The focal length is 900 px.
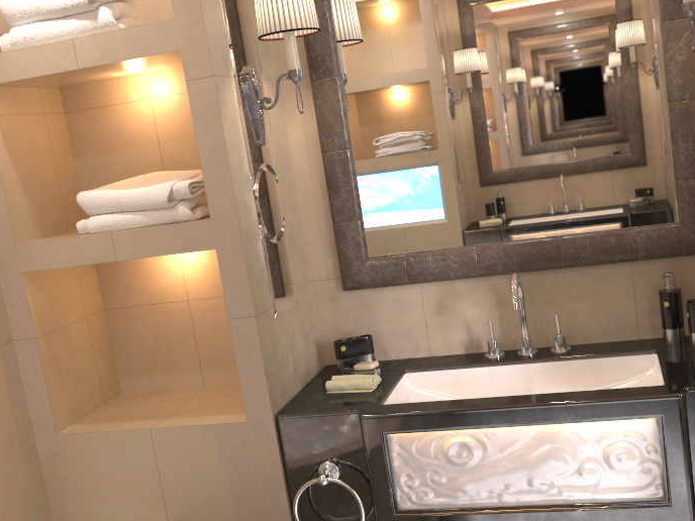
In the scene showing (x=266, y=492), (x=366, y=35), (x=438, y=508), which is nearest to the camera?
(x=438, y=508)

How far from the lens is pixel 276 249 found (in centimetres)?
261

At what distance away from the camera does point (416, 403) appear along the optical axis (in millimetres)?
2369

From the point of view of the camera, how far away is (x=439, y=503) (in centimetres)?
235

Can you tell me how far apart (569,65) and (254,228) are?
101 centimetres

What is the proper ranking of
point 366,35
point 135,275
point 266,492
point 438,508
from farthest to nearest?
point 135,275 → point 366,35 → point 266,492 → point 438,508

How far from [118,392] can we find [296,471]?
2.71ft

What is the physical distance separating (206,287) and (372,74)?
0.84m

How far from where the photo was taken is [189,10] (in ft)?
7.63

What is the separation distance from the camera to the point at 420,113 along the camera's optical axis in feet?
8.83

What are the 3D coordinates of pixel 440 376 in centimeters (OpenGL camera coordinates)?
(28, -35, -270)

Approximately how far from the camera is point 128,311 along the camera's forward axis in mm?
2952

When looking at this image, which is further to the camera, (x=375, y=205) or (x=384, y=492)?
(x=375, y=205)

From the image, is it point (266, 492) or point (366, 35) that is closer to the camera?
point (266, 492)

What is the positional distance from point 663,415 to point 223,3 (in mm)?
1562

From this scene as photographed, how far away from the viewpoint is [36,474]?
2672 mm

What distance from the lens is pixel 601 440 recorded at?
221cm

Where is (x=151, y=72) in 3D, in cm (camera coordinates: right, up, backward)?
(-60, 57, -278)

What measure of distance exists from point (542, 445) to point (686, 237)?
77cm

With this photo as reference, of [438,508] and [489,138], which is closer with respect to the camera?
[438,508]

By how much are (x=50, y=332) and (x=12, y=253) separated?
0.86 feet

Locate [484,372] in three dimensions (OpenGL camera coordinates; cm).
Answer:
(41, -33, -266)

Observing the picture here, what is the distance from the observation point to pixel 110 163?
113 inches
